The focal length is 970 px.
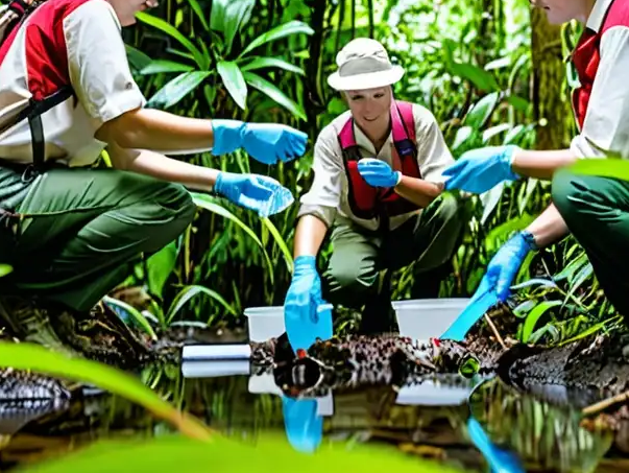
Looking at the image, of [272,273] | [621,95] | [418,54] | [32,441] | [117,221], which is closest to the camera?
[32,441]

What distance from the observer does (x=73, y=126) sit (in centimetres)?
192

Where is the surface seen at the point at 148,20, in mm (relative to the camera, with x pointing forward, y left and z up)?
(2585, 448, 583)

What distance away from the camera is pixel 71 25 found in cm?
179

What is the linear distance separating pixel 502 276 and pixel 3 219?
0.95 metres

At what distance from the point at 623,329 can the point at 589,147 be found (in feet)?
1.48

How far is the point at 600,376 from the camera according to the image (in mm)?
1527

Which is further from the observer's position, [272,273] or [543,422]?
[272,273]

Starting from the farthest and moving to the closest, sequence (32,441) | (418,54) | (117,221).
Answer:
(418,54), (117,221), (32,441)

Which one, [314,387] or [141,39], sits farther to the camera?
[141,39]

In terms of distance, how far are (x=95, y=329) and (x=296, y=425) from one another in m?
1.21

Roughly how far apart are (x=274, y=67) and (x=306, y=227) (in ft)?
2.80

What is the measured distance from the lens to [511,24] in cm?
638

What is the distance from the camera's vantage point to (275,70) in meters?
3.30

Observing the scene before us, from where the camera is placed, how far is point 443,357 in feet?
6.15

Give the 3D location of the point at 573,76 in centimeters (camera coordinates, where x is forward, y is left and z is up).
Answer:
(239, -65, 40)

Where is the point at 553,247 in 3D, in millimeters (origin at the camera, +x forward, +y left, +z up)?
(2451, -607, -29)

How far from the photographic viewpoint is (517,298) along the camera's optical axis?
2476mm

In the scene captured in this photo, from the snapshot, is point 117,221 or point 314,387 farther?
point 117,221

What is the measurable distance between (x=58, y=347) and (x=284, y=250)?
0.92 metres

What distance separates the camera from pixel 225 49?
3015mm

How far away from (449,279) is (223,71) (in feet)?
3.01

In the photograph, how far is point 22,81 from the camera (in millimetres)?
1843
